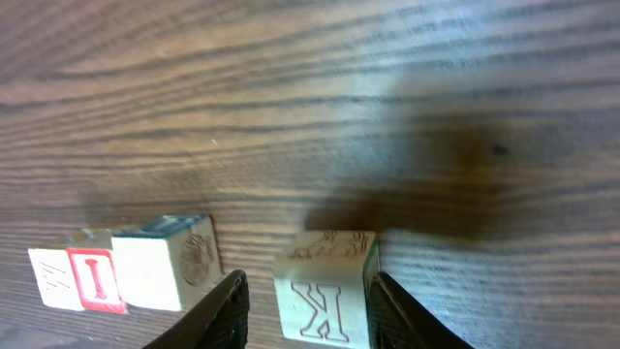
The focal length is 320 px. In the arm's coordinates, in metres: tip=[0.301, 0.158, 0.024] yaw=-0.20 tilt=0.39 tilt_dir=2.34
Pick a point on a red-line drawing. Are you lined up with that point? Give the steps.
Red-line drawing: pixel (336, 245)
Going straight down, the gripper lands at: (306, 288)
Error right in the picture ≈ 0.004 m
Error up in the picture ≈ 0.008 m
Picture right, in the arm's axes = (cos(yaw), sin(yaw)) = (cos(-0.20), sin(-0.20)) = (0.980, -0.199)
Picture up, in the arm's axes = (-sin(yaw), cos(yaw)) = (0.199, 0.980)
Move = error right × picture right + error up × picture up = 0.004 × (0.980, -0.199) + 0.008 × (0.199, 0.980) = (0.006, 0.007) m
New position = tip + move = (0.301, 0.158) + (0.006, 0.007) = (0.307, 0.165) m
Length of the move = √(0.006² + 0.007²) = 0.009 m
Lined up (within 0.02 m)? 0.009 < 0.02, so yes
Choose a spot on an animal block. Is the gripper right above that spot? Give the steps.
Animal block: pixel (325, 268)
Going straight down, the gripper lands at: (306, 288)
Error right in the picture ≈ 0.005 m
Error up in the picture ≈ 0.008 m
Picture right, in the arm's axes = (cos(yaw), sin(yaw)) = (cos(-0.20), sin(-0.20)) = (0.980, -0.199)
Picture up, in the arm's axes = (-sin(yaw), cos(yaw)) = (0.199, 0.980)
Move = error right × picture right + error up × picture up = 0.005 × (0.980, -0.199) + 0.008 × (0.199, 0.980) = (0.006, 0.007) m
New position = tip + move = (0.301, 0.158) + (0.006, 0.007) = (0.307, 0.165) m
Length of the move = √(0.006² + 0.007²) = 0.009 m
Lined up (within 0.02 m)? 0.009 < 0.02, so yes
